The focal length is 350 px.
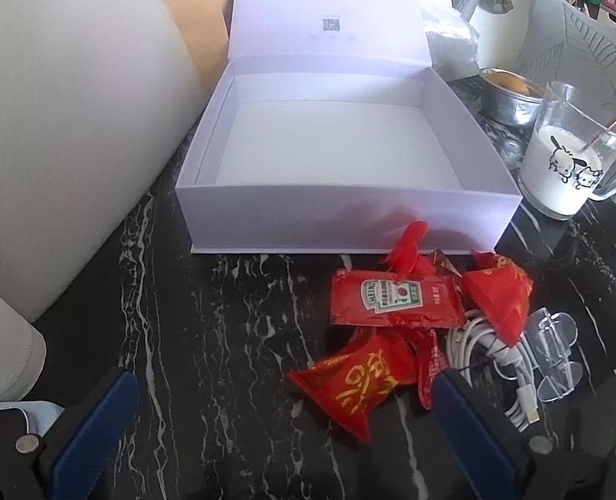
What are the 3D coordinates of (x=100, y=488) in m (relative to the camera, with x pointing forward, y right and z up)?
(0.132, -0.112, -0.131)

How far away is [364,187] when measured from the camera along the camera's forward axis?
0.641 feet

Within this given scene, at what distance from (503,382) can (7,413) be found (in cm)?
28.7

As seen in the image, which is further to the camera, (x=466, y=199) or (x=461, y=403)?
(x=466, y=199)

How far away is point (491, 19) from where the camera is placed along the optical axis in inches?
64.68

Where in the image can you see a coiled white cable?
[497, 359]

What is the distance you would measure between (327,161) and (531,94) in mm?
305

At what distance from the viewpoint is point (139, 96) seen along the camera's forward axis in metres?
0.258

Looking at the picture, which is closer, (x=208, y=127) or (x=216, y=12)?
(x=208, y=127)

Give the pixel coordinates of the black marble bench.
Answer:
(242, 467)

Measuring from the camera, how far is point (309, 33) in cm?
33.3

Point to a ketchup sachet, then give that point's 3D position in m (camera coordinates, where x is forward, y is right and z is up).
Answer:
(392,301), at (0.184, 0.046, -0.028)

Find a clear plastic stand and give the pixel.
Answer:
[552, 354]

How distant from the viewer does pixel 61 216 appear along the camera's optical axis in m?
0.198

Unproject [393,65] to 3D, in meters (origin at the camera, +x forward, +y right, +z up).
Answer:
(0.340, 0.097, 0.205)

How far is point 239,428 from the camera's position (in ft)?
0.538

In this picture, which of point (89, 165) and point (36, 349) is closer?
point (36, 349)

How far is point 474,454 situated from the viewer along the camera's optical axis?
0.072 meters

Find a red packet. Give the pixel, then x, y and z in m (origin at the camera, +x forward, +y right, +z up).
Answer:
[355,379], at (0.156, 0.023, -0.061)

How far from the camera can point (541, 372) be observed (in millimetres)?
173

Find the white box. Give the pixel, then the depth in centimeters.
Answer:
(344, 217), 21.4 centimeters

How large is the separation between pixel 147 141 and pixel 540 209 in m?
0.363

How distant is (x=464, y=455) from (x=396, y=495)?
9.4cm
